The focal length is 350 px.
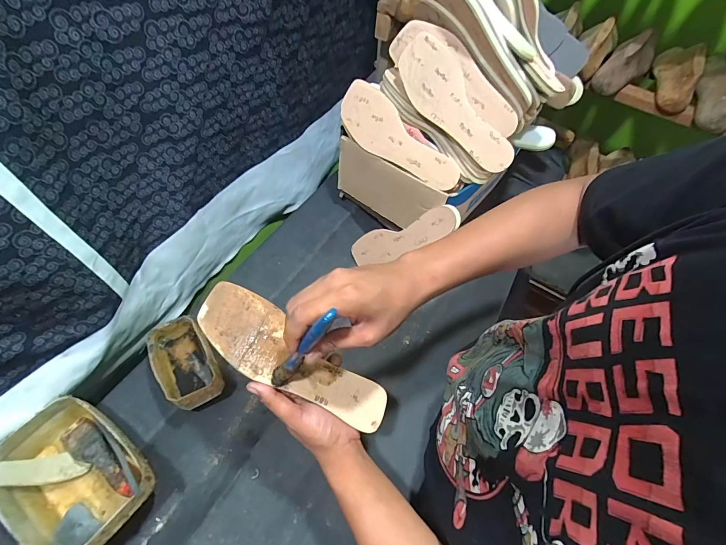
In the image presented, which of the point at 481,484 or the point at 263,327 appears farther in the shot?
the point at 263,327

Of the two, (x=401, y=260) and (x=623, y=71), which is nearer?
(x=401, y=260)

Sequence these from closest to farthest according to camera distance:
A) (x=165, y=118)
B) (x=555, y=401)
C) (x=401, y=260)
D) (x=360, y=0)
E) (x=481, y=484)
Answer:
(x=555, y=401) < (x=481, y=484) < (x=401, y=260) < (x=165, y=118) < (x=360, y=0)

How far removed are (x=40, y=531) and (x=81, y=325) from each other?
0.998 ft

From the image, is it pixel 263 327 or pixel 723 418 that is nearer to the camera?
pixel 723 418

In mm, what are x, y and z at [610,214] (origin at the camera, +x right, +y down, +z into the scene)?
(230, -54, 327)

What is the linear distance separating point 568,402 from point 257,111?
78.9cm

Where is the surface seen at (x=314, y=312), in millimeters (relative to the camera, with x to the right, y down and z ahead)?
(-42, 34, 304)

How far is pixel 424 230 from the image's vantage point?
612 millimetres

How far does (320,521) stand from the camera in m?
0.484

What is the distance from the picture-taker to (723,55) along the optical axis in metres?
0.801

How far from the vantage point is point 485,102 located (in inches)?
21.73

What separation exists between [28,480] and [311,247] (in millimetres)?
520

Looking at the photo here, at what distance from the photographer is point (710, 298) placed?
0.189 m

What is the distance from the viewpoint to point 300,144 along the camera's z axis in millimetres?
977

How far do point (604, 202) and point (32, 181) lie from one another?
0.681 metres

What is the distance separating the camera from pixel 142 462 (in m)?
0.454

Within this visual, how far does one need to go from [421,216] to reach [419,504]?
0.426 meters

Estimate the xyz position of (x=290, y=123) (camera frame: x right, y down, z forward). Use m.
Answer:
(-0.182, -0.375, 0.879)

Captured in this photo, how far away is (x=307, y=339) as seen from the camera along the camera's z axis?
12.71 inches

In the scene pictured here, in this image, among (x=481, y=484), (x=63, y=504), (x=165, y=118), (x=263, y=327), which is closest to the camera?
(x=481, y=484)

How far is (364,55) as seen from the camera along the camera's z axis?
101.1cm

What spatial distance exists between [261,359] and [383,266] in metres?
0.179
